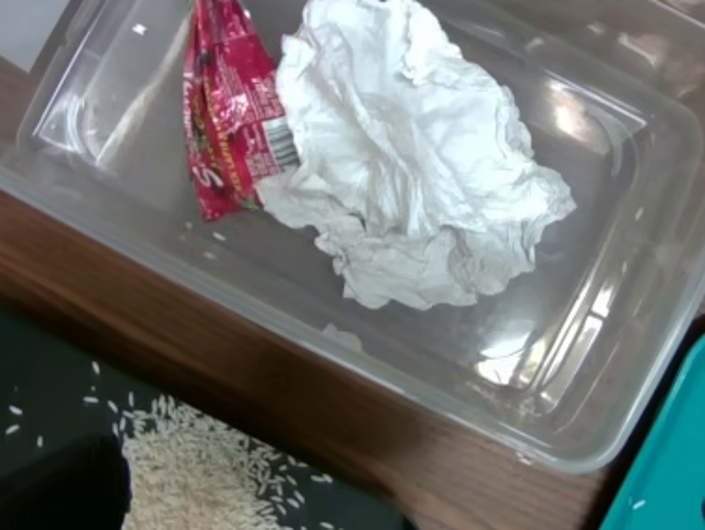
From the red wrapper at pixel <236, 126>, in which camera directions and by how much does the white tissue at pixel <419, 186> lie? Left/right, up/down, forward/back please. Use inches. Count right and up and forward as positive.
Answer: +3.5, -1.2, -0.4
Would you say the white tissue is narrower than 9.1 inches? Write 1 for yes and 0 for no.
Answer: 1
